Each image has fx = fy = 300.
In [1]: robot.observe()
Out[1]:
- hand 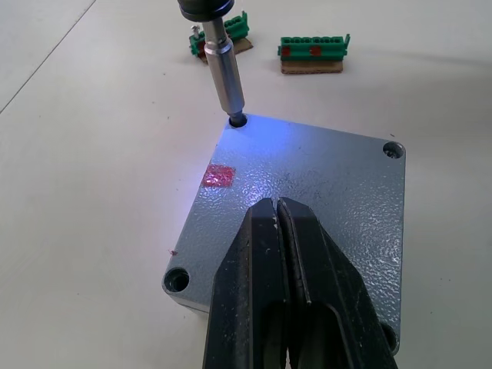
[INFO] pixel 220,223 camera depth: 10.0 centimeters
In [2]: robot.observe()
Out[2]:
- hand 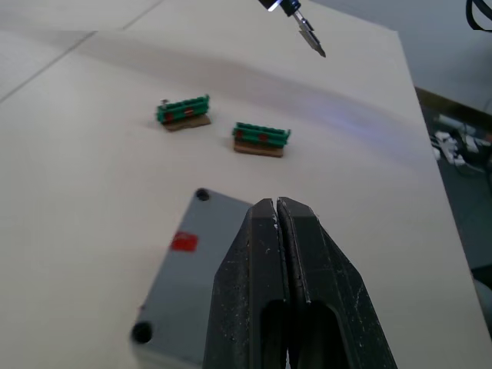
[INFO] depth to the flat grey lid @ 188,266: 12.8 centimeters
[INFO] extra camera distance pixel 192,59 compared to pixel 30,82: 7.1 centimeters
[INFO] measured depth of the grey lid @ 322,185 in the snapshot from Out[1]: 10.7 centimeters
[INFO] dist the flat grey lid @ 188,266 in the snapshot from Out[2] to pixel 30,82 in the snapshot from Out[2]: 23.1 centimeters
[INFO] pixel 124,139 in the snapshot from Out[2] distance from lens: 22.9 centimeters
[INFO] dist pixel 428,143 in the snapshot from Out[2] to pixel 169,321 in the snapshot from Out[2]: 32.7 centimeters
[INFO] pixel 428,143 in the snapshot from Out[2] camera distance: 32.5 centimeters
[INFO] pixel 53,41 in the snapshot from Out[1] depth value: 24.0 centimeters
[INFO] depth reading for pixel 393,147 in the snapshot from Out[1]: 11.4 centimeters
